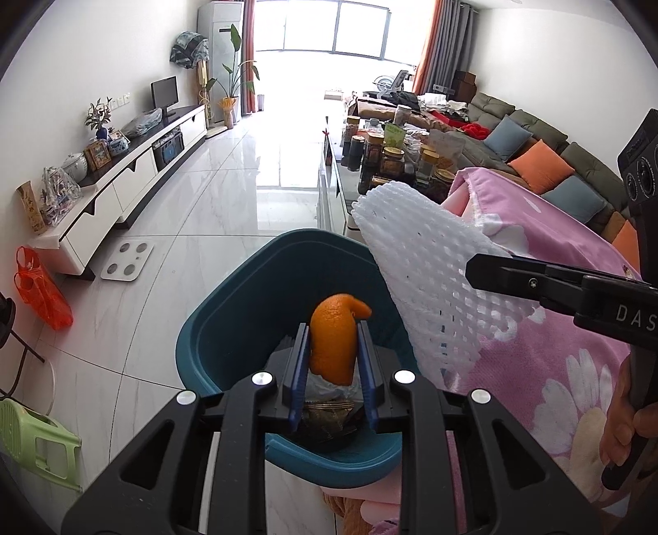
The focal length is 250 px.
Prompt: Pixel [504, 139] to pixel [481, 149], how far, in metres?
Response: approx. 0.325 metres

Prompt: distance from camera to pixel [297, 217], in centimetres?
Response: approx. 139.0 centimetres

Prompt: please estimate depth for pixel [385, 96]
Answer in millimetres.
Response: approx. 2415 millimetres

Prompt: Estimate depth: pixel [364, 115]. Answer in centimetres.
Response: approx. 178.0 centimetres

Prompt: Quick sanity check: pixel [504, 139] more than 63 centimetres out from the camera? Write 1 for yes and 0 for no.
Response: 1

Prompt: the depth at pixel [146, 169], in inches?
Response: approx. 48.6 inches

